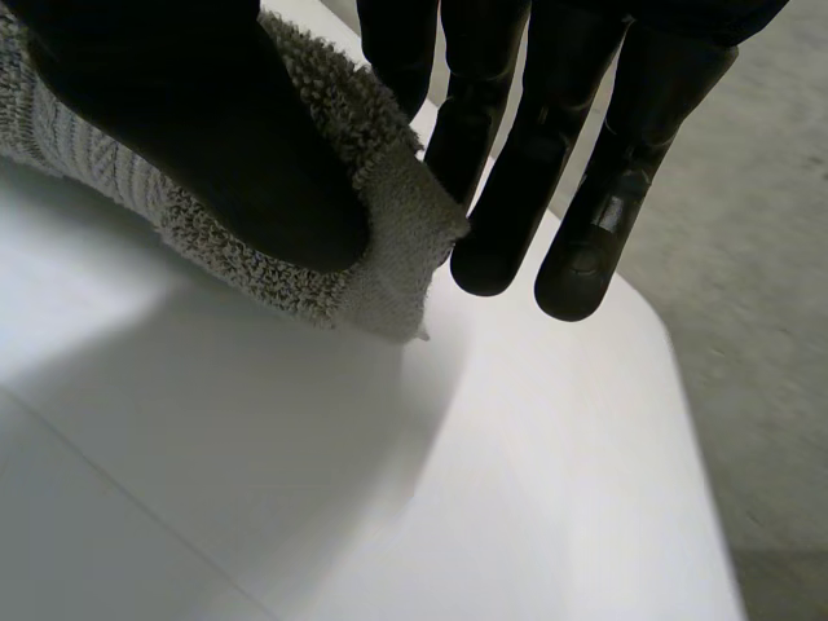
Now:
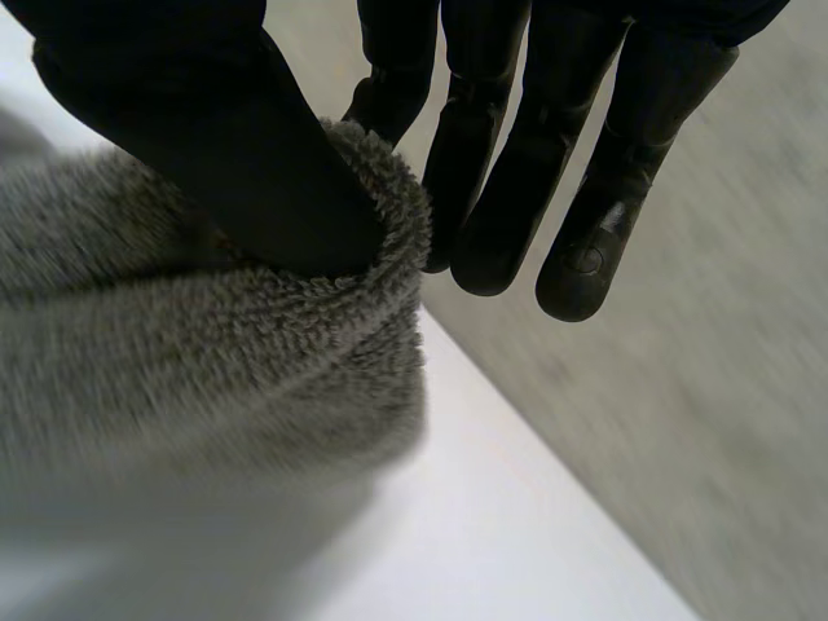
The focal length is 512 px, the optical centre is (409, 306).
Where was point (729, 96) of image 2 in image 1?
out of view
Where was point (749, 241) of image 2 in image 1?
out of view
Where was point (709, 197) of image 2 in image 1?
out of view
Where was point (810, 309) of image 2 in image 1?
out of view
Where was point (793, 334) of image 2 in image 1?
out of view
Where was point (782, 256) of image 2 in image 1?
out of view
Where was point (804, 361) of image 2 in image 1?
out of view
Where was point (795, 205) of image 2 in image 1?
out of view
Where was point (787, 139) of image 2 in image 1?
out of view
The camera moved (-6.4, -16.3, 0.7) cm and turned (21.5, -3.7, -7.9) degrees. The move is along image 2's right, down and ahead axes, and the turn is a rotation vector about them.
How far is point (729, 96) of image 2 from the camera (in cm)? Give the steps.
Same point in image 1: out of view, so can't triangulate
Depth ≈ 53.3 cm
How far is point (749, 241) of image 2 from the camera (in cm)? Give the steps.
Same point in image 1: out of view, so can't triangulate
Depth ≈ 52.7 cm
